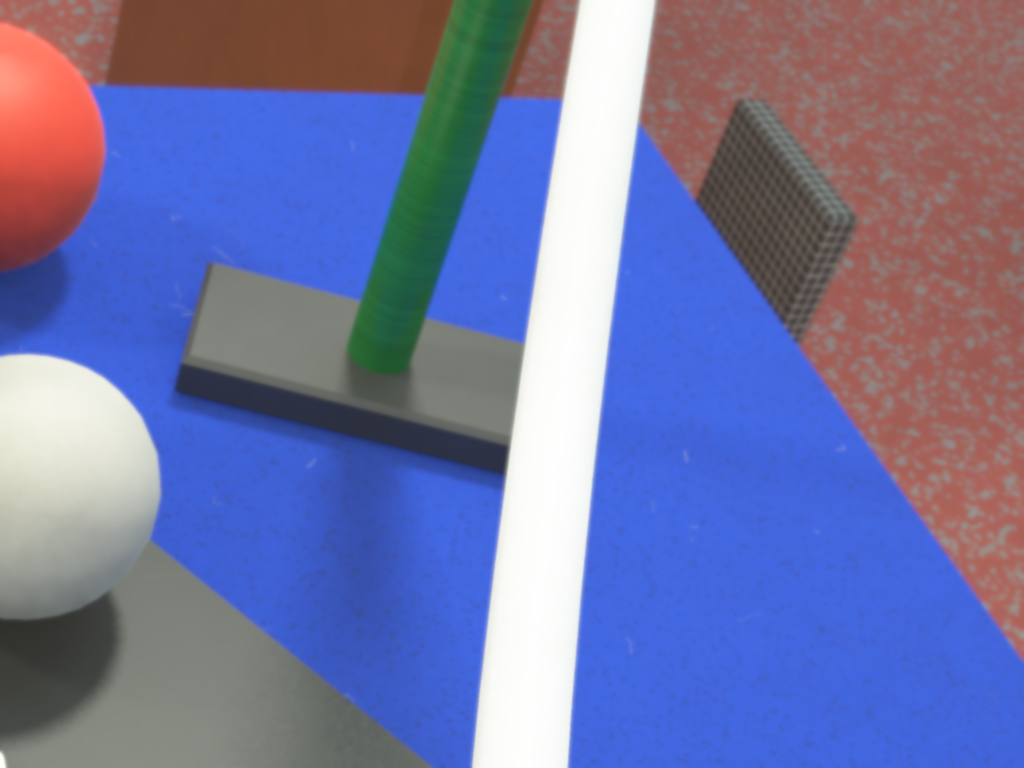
Does the spot at pixel 597,21 lie beyond 60 cm of the camera? Return a boolean. Answer: false
Compare the spot at pixel 16,505 with the spot at pixel 211,509: which one is closer to the camera? Answer: The closer one is the spot at pixel 16,505.
What distance is there between the spot at pixel 484,74 and the spot at pixel 71,499? Answer: Around 16.6 cm, point to point.
Guess how far the spot at pixel 484,74 is from the lens. Answer: Estimated at 58.5 cm.
The spot at pixel 16,505 from the spot at pixel 3,589, distance? Answer: Roughly 2.3 cm in a straight line.
depth from camera for the spot at pixel 71,499 Answer: 51.2 cm.
